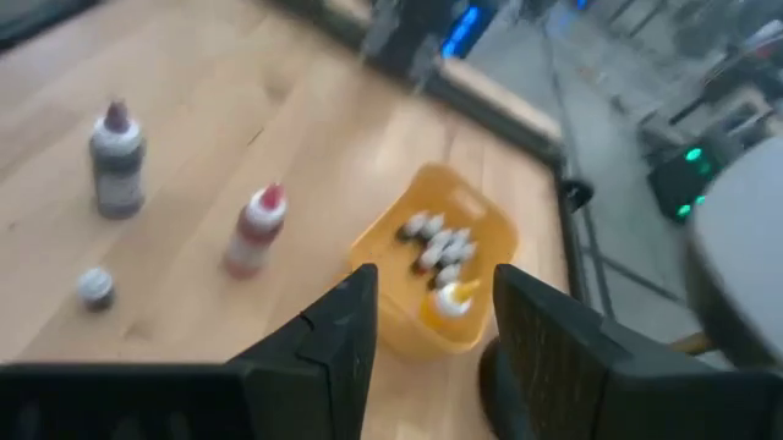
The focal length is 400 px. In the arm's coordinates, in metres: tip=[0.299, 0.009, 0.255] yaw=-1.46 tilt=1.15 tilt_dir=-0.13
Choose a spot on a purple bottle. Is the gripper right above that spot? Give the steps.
Purple bottle: pixel (118, 144)
Where the gripper would land: below the image
Gap right in the image ≈ -0.143 m
Gap up in the image ≈ 0.164 m
Image right, in the arm's axes = (cos(yaw), sin(yaw)) = (cos(-1.46), sin(-1.46)) = (0.111, -0.994)
Image up, in the arm's axes = (-sin(yaw), cos(yaw)) = (0.994, 0.111)
Move = gap right * image right + gap up * image up = -0.143 * (0.111, -0.994) + 0.164 * (0.994, 0.111) = (0.147, 0.160) m
Target = tip + move = (0.299, 0.009) + (0.147, 0.160) = (0.446, 0.169) m
Distance to move = sqrt(0.147^2 + 0.160^2) = 0.217 m
Lined up (within 0.02 m)? 0.217 >= 0.02, so no
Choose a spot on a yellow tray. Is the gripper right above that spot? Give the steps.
Yellow tray: pixel (438, 193)
Where the gripper would land: below the image
Gap right in the image ≈ 0.160 m
Gap up in the image ≈ 0.289 m
Image right, in the arm's axes = (cos(yaw), sin(yaw)) = (cos(-1.46), sin(-1.46)) = (0.111, -0.994)
Image up, in the arm's axes = (-sin(yaw), cos(yaw)) = (0.994, 0.111)
Move = gap right * image right + gap up * image up = 0.160 * (0.111, -0.994) + 0.289 * (0.994, 0.111) = (0.305, -0.127) m
Target = tip + move = (0.299, 0.009) + (0.305, -0.127) = (0.604, -0.118) m
Distance to move = sqrt(0.305^2 + (-0.127)^2) = 0.330 m
Lined up (within 0.02 m)? 0.330 >= 0.02, so no
